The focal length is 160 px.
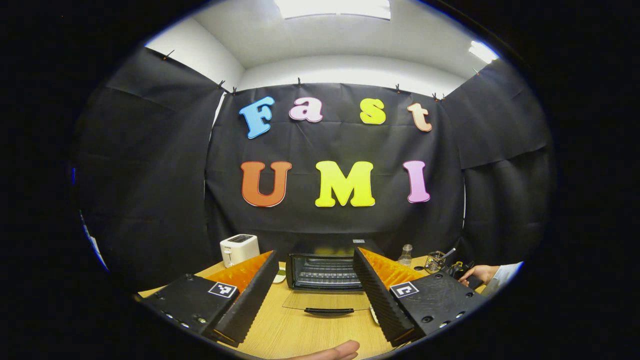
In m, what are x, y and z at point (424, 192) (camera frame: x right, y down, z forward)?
(0.644, 0.062, 0.814)

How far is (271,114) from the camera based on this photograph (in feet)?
3.181

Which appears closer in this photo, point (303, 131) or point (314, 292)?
point (314, 292)

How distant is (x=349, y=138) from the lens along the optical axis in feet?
3.050

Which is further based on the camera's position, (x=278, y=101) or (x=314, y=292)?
(x=278, y=101)

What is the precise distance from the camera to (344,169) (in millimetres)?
905

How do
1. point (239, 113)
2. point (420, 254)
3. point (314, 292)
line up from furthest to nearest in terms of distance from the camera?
point (239, 113), point (420, 254), point (314, 292)

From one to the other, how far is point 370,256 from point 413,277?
0.167 ft

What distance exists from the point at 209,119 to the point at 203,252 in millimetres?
984

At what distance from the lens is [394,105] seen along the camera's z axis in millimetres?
943

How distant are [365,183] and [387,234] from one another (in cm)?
35.8

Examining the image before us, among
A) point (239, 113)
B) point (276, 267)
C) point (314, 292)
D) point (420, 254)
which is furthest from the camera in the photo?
point (239, 113)

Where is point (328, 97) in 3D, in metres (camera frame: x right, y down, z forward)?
(0.072, -0.692, 0.979)

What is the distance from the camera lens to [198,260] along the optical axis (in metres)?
0.644

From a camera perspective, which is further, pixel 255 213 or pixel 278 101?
pixel 278 101

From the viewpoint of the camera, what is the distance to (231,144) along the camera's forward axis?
0.898 metres

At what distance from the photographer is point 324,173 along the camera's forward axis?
35.27 inches

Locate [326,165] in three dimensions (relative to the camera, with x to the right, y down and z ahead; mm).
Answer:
(50, -117, 907)

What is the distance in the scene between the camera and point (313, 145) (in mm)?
930

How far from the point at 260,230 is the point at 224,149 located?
621mm

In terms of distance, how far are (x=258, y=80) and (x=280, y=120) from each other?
2.927 ft

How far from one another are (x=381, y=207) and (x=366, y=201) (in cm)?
9.4

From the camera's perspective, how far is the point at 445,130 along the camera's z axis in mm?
860
